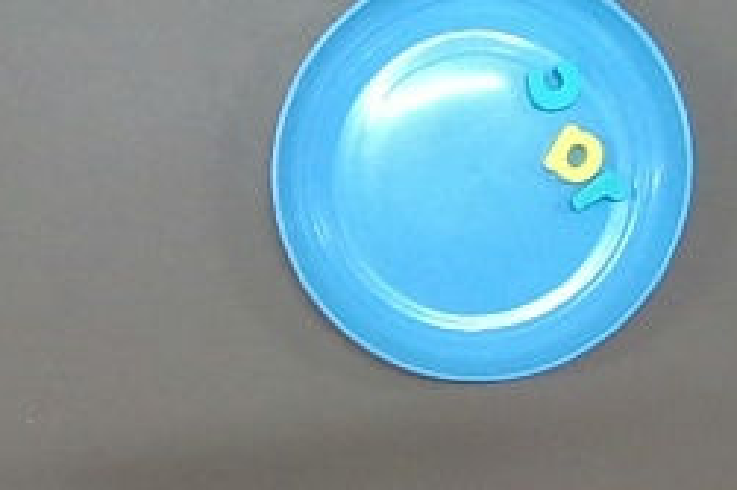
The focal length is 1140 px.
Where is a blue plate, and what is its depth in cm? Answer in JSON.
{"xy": [483, 168], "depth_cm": 55.3}
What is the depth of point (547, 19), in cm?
53.7
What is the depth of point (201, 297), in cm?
57.2
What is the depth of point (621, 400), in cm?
57.4
